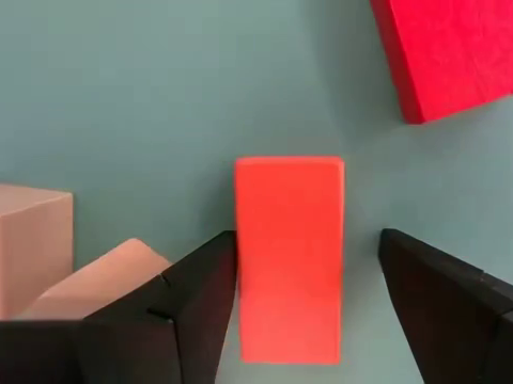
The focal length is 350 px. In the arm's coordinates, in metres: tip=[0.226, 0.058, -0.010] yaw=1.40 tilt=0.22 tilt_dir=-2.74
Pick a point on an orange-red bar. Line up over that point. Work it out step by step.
Orange-red bar: pixel (290, 256)
Where the gripper would land: (320, 248)
Offset right in the image ~ -0.008 m
Offset up in the image ~ 0.002 m
Image right, in the arm's axes = (cos(yaw), sin(yaw)) = (cos(1.40), sin(1.40)) = (0.170, 0.985)
Image up, in the arm's axes = (-sin(yaw), cos(yaw)) = (-0.985, 0.170)
Move = offset right * image right + offset up * image up = -0.008 * (0.170, 0.985) + 0.002 * (-0.985, 0.170) = (-0.003, -0.008) m
Target = tip + move = (0.226, 0.058) + (-0.003, -0.008) = (0.223, 0.050) m
Distance to move = sqrt((-0.003)**2 + (-0.008)**2) = 0.009 m
Lined up to begin with (within 0.02 m)? 0.009 < 0.02, so yes
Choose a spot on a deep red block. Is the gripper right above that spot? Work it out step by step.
Deep red block: pixel (453, 53)
Where the gripper would land: (320, 248)
Offset right in the image ~ 0.033 m
Offset up in the image ~ 0.056 m
Image right, in the arm's axes = (cos(yaw), sin(yaw)) = (cos(1.40), sin(1.40)) = (0.170, 0.985)
Image up, in the arm's axes = (-sin(yaw), cos(yaw)) = (-0.985, 0.170)
Move = offset right * image right + offset up * image up = 0.033 * (0.170, 0.985) + 0.056 * (-0.985, 0.170) = (-0.050, 0.042) m
Target = tip + move = (0.226, 0.058) + (-0.050, 0.042) = (0.176, 0.100) m
Distance to move = sqrt((-0.050)**2 + 0.042**2) = 0.065 m
Lined up (within 0.02 m)? 0.065 >= 0.02, so no
